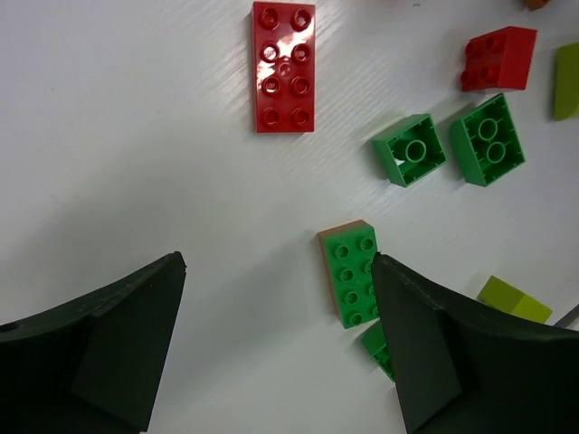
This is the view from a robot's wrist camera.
[request] Does the hand's line of travel pass the green brick at pixel x=409, y=149 at a distance of 3 cm or less?
[reply] No.
[request] Say how far the tool tip is from the lime brick at pixel x=498, y=294.
[reply] 19.3 cm.
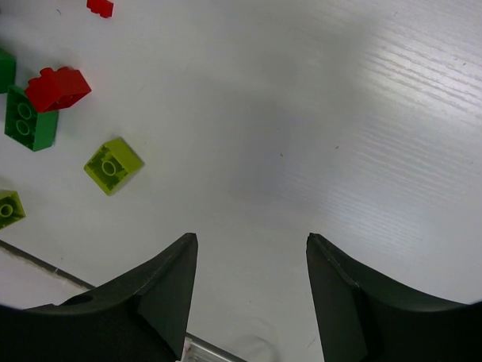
[request] Say how far the tool tip is from the stepped red brick at pixel x=56, y=90.
[reply] 19.7 cm.
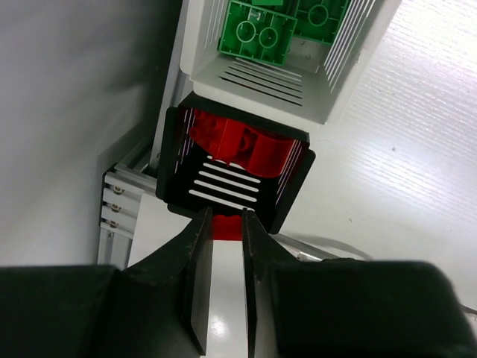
[request] Say how far the tool tip is from the black container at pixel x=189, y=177.
[reply] 8.0 cm.
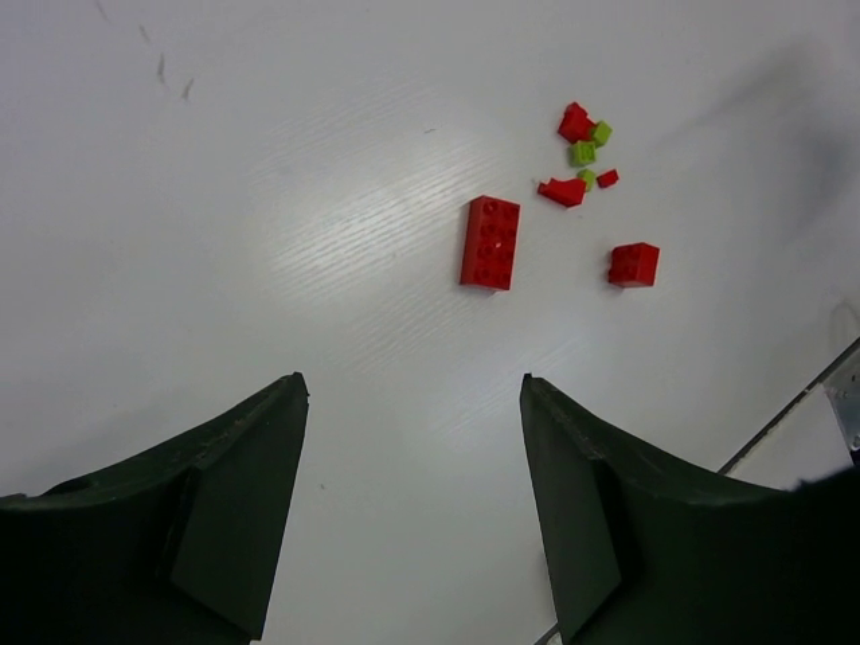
[request] Say how far the tool tip is from the red lego at pixel x=493, y=218.
[reply] 24.6 cm.
